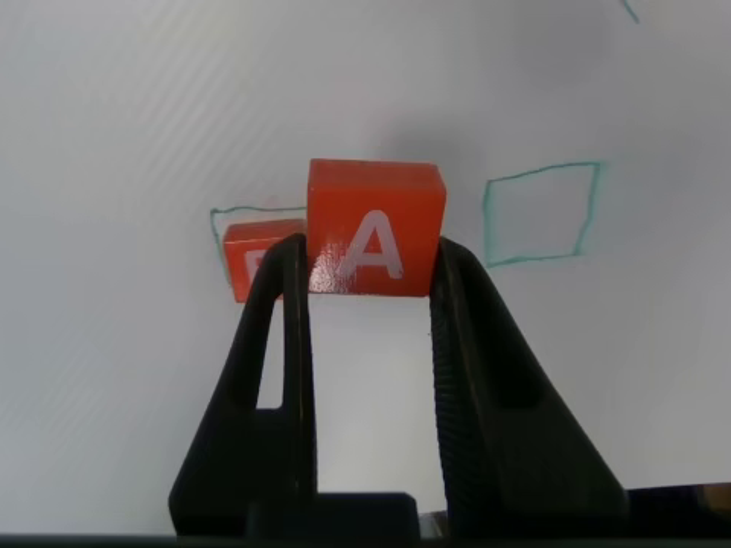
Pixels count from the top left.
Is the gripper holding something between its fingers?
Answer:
Yes, the gripper is holding a block between its two fingers.
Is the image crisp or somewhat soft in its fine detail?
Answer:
The image is somewhat soft, without very crisp fine detail.
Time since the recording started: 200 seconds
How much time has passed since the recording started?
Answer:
200 seconds
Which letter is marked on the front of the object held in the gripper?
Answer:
The held object is marked with a white letter A.
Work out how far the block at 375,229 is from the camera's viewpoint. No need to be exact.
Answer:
~11 cm
